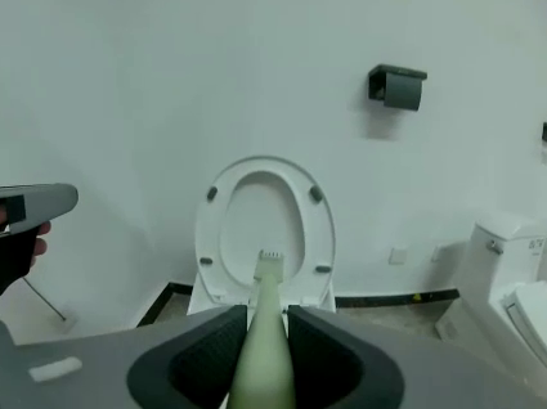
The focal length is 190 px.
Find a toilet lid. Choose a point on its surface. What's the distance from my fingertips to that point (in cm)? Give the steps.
Where the fingertips would meet: pixel (255, 302), depth ≈ 10.7 cm
Toilet lid: pixel (263, 202), depth ≈ 49.8 cm
Forward = object depth − fingertip depth = 49.8 − 10.7 = 39.1 cm
Right of the fingertips ≈ -0.3 cm
Down from the fingertips ≈ -7.4 cm
Total distance = √(forward² + right² + down²) = √(39.1² + (-0.3)² + (-7.4)²) = 39.8 cm
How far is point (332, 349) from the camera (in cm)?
6.4
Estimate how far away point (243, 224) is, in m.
0.51
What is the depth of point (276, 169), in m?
0.46
